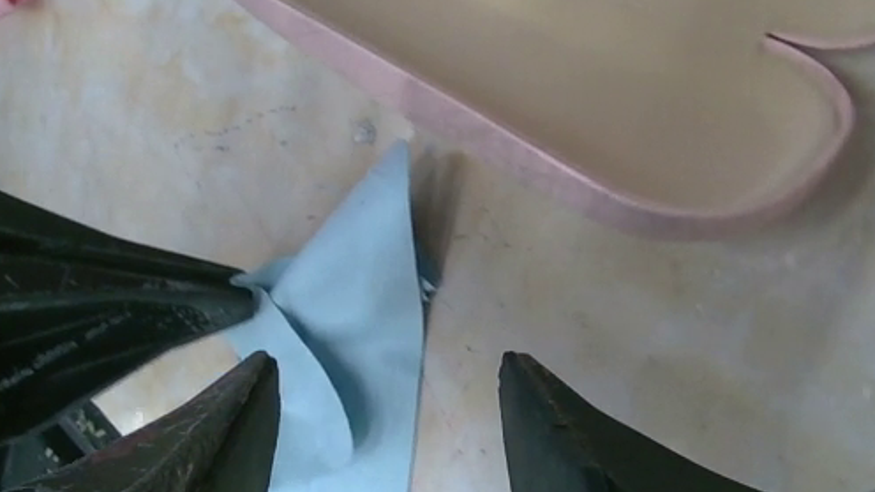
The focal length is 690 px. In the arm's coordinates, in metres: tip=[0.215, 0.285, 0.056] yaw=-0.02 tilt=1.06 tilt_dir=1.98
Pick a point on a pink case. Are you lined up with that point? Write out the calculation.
Pink case: pixel (553, 22)
Where the gripper would land if it went straight down: (499, 352)
Error right in the picture ≈ 0.018 m
Error up in the picture ≈ 0.085 m
Picture right, in the arm's axes = (cos(yaw), sin(yaw)) = (cos(-0.02), sin(-0.02)) = (1.000, -0.020)
Picture up, in the arm's axes = (-sin(yaw), cos(yaw)) = (0.020, 1.000)
Move = error right * picture right + error up * picture up = 0.018 * (1.000, -0.020) + 0.085 * (0.020, 1.000) = (0.020, 0.085) m
Target = tip + move = (0.215, 0.285) + (0.020, 0.085) = (0.235, 0.370) m
Distance to move = sqrt(0.020^2 + 0.085^2) = 0.087 m
Lined up (within 0.02 m)? 0.087 >= 0.02, so no
